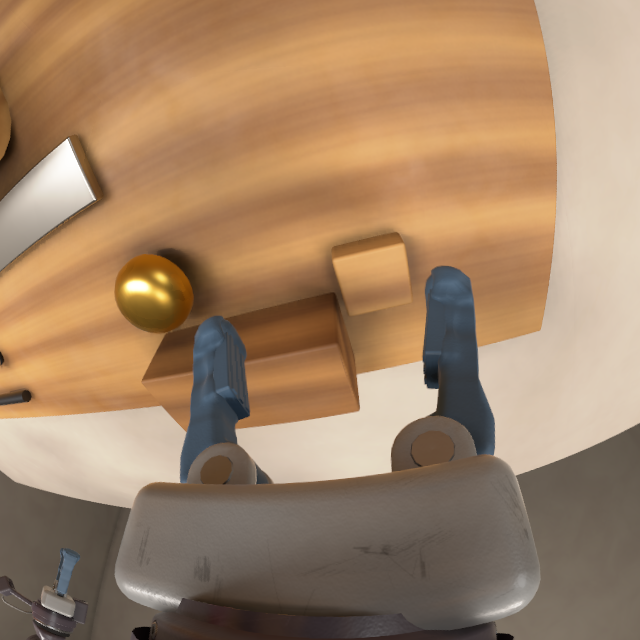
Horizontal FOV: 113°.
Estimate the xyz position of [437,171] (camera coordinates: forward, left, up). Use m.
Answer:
(0.153, -0.063, 0.080)

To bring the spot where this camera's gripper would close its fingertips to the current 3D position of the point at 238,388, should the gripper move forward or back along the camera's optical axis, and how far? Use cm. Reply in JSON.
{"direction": "back", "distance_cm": 2.1}

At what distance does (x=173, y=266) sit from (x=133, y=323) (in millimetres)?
45

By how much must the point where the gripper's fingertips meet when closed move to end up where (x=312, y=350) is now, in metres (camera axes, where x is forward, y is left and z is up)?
(0.041, 0.007, -0.018)

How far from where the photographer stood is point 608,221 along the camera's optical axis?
18.3 centimetres

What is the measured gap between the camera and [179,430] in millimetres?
349

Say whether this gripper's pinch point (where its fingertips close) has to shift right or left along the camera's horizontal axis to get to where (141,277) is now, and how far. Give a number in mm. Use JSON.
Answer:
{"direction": "left", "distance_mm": 102}

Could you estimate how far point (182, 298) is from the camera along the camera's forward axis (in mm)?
174

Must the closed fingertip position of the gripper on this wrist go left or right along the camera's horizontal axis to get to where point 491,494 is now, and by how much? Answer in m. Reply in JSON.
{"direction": "right", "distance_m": 0.021}

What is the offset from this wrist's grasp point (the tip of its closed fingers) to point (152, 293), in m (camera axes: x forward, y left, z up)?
(0.040, 0.096, 0.012)

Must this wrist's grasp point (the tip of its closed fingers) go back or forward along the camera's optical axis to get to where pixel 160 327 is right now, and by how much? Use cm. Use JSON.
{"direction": "forward", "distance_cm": 5.5}

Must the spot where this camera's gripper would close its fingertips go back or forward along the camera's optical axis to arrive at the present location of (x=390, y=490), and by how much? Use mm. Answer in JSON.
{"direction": "back", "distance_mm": 80}

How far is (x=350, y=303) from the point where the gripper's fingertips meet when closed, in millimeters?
64

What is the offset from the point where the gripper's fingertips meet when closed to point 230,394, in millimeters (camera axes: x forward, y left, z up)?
(-27, 31, -26)

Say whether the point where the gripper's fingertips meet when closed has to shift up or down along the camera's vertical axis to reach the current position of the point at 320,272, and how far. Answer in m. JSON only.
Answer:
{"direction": "up", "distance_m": 0.026}

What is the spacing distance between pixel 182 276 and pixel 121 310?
4.5 centimetres

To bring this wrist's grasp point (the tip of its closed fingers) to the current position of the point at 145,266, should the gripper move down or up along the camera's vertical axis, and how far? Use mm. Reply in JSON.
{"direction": "up", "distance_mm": 27}

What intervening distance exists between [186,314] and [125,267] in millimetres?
47

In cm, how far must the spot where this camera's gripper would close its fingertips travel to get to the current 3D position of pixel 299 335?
5.5

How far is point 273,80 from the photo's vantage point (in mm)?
126
